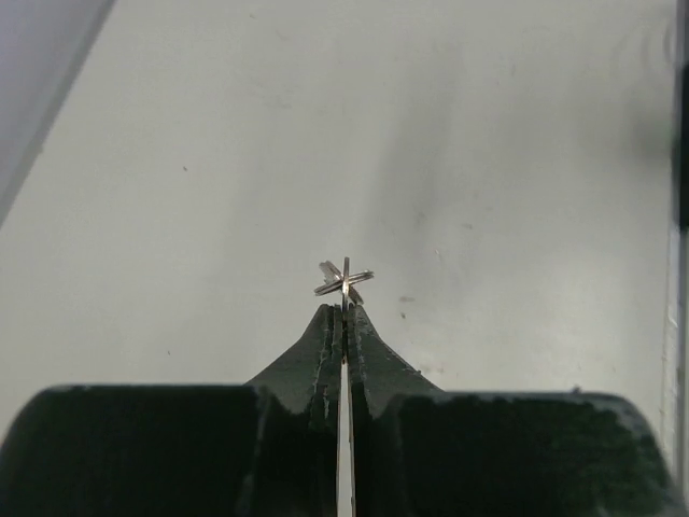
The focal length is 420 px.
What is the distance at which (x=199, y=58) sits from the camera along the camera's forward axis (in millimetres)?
525

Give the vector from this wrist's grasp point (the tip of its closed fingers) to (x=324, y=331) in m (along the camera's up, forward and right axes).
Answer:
(0.000, -0.036, -0.006)

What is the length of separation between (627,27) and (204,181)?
510mm

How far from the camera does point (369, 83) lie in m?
0.488

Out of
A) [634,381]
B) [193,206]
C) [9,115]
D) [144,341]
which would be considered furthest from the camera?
[9,115]

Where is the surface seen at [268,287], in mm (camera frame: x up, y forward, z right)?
(-24, 426, -77)

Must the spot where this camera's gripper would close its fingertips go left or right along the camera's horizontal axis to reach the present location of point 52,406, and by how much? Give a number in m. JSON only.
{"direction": "left", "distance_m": 0.023}

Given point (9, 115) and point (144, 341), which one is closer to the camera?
point (144, 341)

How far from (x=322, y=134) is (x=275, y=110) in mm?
67

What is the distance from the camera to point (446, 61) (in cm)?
48.6

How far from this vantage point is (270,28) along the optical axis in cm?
52.8

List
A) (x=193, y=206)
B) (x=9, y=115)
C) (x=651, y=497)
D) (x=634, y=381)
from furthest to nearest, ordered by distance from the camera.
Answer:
1. (x=9, y=115)
2. (x=193, y=206)
3. (x=634, y=381)
4. (x=651, y=497)

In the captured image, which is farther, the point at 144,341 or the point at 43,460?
the point at 144,341

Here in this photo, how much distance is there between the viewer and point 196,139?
1.602 feet

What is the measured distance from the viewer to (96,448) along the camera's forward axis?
1.22 inches

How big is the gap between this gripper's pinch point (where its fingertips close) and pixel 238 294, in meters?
0.297

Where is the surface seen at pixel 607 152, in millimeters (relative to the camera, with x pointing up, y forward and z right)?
(114, 432, 272)

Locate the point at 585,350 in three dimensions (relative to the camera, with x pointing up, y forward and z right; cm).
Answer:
(-7.9, 37.7, 21.6)

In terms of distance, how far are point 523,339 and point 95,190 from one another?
486 millimetres

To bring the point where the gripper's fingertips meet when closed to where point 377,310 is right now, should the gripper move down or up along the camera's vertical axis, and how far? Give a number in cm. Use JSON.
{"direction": "down", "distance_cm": 2.8}

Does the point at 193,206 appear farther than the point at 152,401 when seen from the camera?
Yes

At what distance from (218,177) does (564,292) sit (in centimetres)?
37.7

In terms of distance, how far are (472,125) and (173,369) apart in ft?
1.311

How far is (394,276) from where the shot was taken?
41.6 cm

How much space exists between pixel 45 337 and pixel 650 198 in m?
0.630

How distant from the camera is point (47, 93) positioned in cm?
53.8

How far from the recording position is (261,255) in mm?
436
